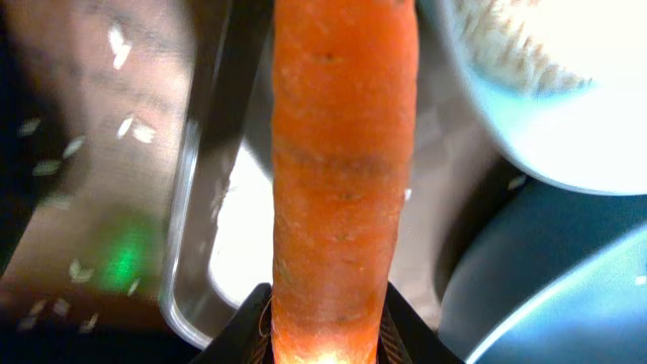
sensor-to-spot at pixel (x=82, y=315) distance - 0.145 metres
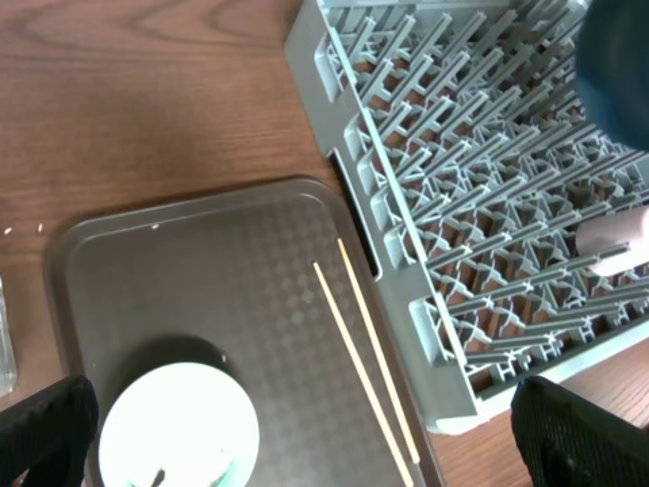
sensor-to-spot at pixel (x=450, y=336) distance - 0.385 metres
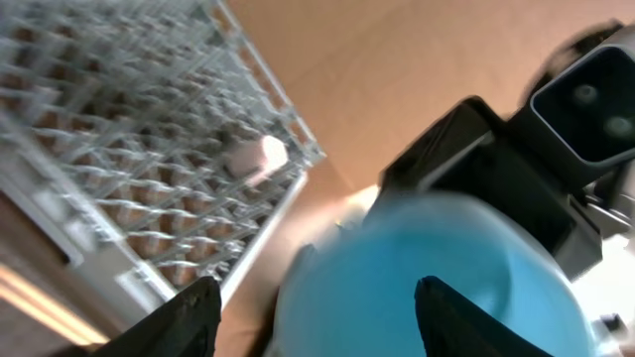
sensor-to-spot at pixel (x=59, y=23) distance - 0.432 metres
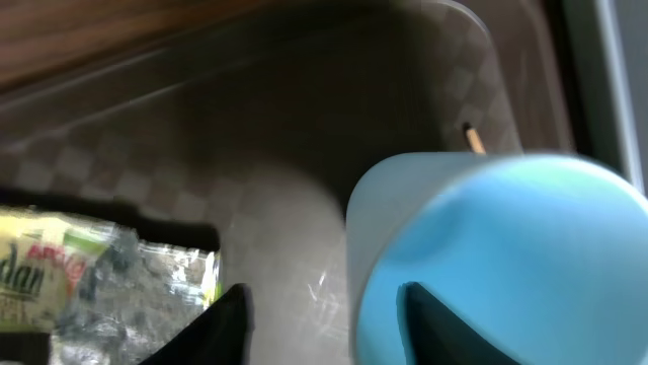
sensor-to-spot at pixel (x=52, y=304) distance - 0.138 metres
